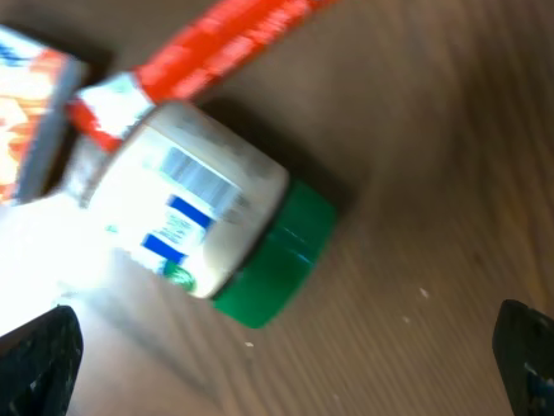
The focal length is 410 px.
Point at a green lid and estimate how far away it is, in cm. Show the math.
Position in the image: (263, 286)
Edge pixels: (238, 321), (321, 197)
Size in pixels = sqrt((321 - 238)**2 + (321 - 197)**2) = 149 px
Physical size ~ 6.0 cm
Depth = focal length * physical size / size in pixels = 410 * 6.0 / 149 = 16.5 cm
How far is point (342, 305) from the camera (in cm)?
22.4
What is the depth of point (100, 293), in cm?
21.3
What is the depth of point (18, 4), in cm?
19.4
